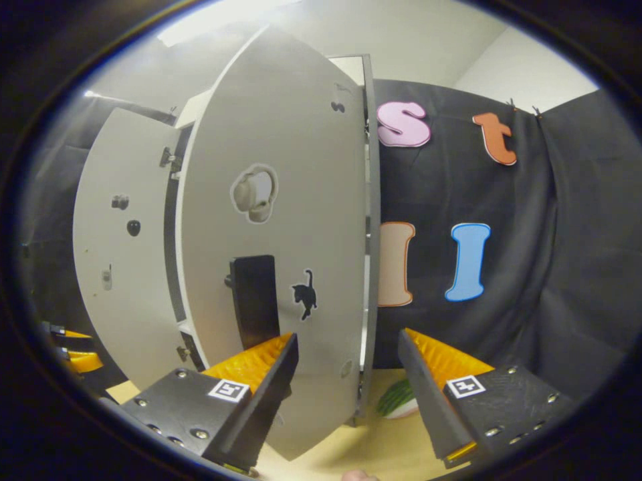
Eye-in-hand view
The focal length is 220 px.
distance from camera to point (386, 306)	689 mm
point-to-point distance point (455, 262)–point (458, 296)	146 mm
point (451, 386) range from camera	59 mm
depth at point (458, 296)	630 mm
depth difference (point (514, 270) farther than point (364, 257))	227 mm
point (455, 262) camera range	631 mm
